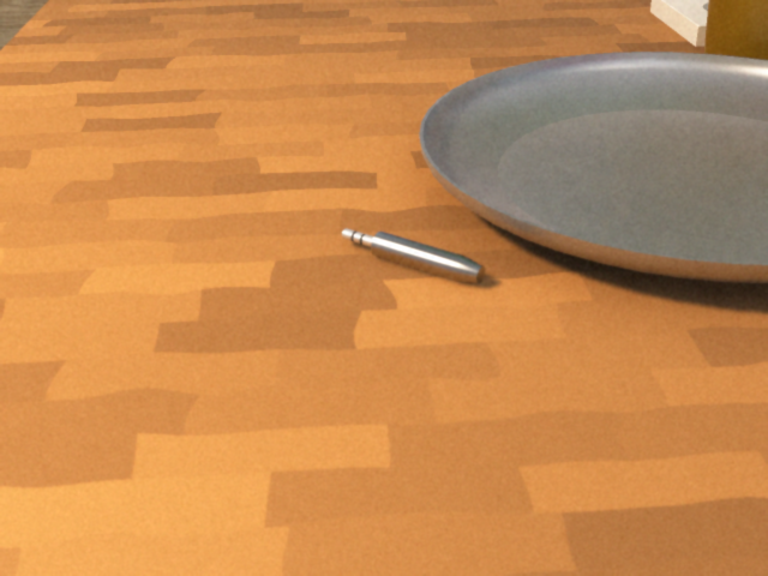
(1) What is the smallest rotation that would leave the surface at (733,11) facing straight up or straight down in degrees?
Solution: 88°
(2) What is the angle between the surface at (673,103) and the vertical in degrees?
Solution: 76°
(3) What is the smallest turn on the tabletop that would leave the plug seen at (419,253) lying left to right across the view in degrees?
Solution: 35°
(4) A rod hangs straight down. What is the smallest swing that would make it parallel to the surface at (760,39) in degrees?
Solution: 3°
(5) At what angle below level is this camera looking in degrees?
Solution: 30°
